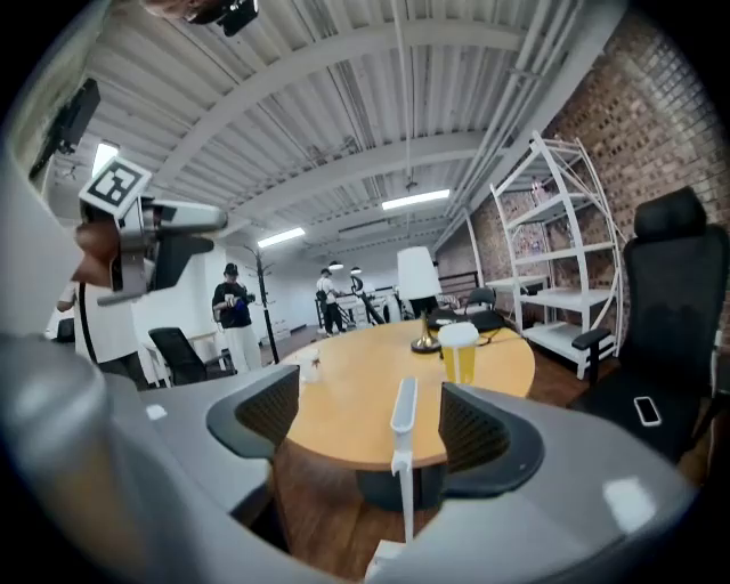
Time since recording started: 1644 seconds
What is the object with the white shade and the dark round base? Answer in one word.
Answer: Lamp
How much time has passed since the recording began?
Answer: 1644 seconds have passed since the recording began.
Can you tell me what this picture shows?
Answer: A gripper's jaws are open in front of a round wooden table in a large room with a white ceiling, a brick wall, shelves, chairs and a few people in the background.
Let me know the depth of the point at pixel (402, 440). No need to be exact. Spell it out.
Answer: one hundred sixty-one millimetres
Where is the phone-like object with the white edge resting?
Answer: It is on the seat of the black chair on the right.
